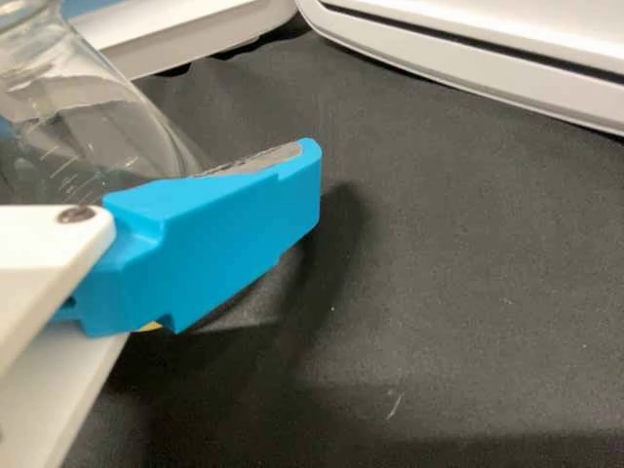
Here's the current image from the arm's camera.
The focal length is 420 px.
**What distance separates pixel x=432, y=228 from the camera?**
It's about 6.6 inches away.

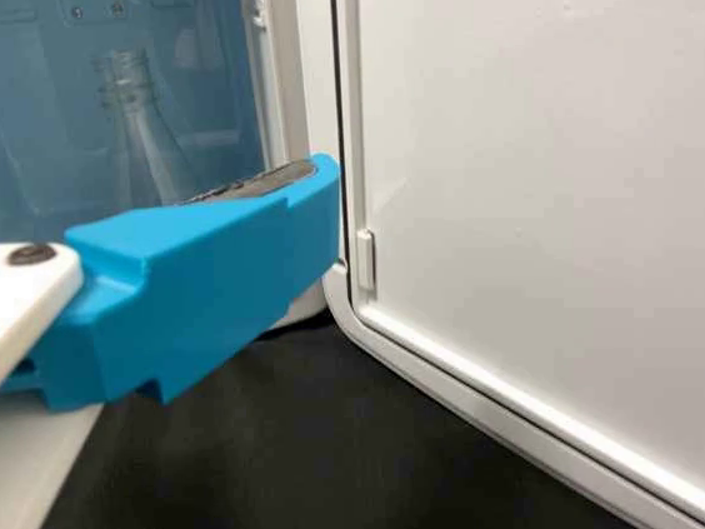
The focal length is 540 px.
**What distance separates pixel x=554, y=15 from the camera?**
It's about 7.3 inches away.

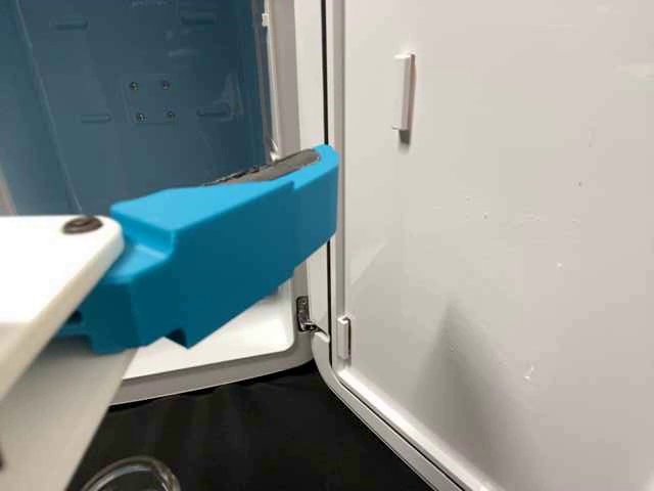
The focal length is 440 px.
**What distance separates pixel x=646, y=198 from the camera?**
It's about 5.9 inches away.

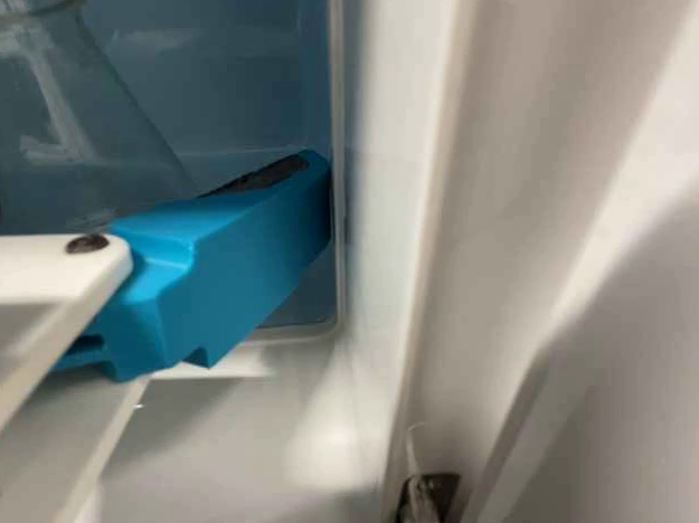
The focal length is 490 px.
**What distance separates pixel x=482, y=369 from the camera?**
It's about 3.0 inches away.

